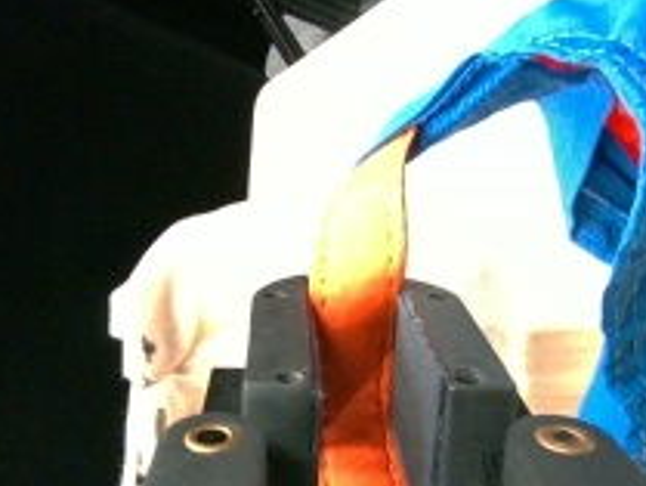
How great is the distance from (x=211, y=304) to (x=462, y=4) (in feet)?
1.152

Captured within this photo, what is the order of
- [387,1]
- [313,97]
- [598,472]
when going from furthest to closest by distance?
[313,97]
[387,1]
[598,472]

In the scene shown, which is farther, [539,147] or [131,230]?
[131,230]

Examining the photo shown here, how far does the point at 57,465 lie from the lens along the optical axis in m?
1.203

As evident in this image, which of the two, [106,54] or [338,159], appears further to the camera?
[106,54]

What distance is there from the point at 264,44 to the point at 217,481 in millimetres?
1733

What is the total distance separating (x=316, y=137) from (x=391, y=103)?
101 mm

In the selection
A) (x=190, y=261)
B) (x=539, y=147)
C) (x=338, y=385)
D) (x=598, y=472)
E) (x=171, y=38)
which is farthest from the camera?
(x=171, y=38)

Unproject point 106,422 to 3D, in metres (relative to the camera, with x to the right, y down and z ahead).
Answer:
(-0.424, 0.351, 1.275)

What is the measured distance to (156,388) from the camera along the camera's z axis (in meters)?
0.218

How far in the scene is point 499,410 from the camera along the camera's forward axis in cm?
7.8

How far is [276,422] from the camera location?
7.8cm

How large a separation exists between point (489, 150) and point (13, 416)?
1.051 meters

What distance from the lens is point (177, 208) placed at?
146.9cm

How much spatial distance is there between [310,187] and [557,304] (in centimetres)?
29.2

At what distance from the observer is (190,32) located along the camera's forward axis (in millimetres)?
1577

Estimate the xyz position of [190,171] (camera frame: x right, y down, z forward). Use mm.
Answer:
(-299, -157, 1507)

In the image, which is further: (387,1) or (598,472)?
(387,1)

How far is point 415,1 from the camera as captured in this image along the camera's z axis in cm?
54.6

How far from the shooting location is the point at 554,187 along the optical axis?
406 millimetres

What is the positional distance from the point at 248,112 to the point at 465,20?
1197mm

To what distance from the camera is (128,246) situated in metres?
1.377

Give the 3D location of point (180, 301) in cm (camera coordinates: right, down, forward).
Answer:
(-5.2, 2.1, 24.0)
